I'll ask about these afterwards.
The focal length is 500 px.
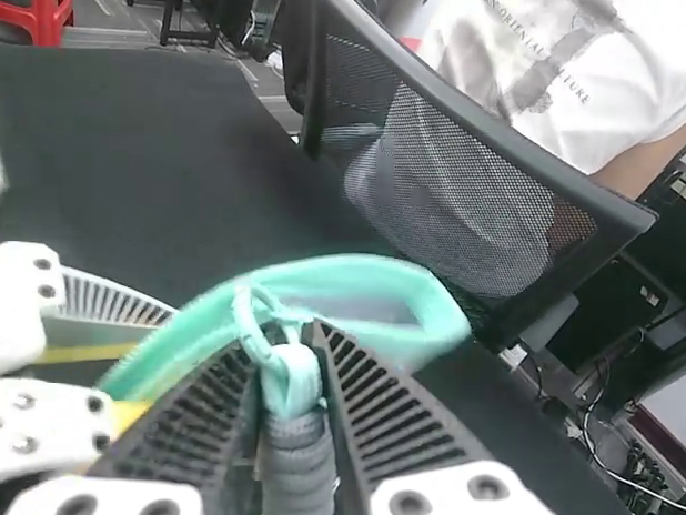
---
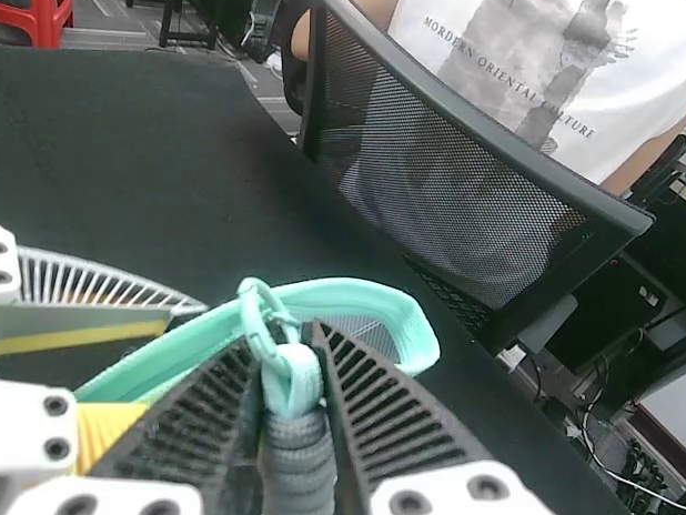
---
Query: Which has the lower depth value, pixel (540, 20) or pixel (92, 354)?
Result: pixel (92, 354)
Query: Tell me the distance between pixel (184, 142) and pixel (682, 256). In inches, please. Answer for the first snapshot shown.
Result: 39.9 inches
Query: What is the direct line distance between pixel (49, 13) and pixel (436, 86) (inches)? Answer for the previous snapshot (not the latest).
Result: 43.3 inches
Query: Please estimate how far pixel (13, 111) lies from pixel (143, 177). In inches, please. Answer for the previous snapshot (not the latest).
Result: 5.3 inches
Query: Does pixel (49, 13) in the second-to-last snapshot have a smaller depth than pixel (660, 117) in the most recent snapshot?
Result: no
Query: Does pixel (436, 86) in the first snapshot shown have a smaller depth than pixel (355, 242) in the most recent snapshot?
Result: yes
